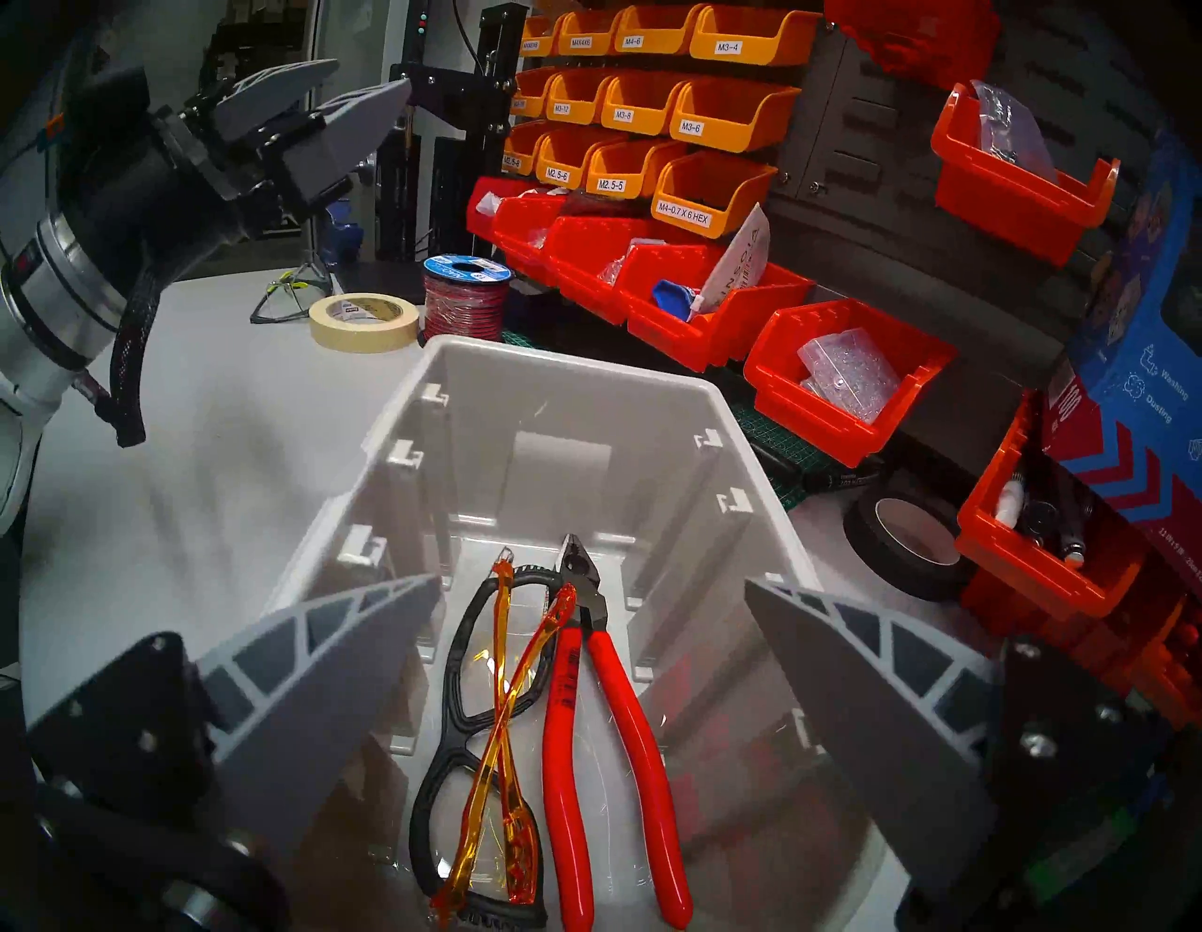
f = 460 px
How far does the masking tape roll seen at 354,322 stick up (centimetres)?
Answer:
2.2 cm
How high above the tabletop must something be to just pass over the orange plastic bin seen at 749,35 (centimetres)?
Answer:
36.6 cm
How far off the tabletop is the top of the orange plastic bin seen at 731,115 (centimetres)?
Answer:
29.7 cm
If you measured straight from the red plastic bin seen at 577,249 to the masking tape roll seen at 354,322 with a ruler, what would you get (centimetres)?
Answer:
25.3 cm
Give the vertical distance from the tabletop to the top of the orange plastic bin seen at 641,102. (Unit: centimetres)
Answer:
29.9 cm
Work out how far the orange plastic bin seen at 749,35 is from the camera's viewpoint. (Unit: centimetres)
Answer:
35.2 cm
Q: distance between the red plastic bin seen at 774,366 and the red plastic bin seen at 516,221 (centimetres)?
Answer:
34.1 cm
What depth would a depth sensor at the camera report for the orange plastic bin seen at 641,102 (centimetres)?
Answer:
45.9 cm
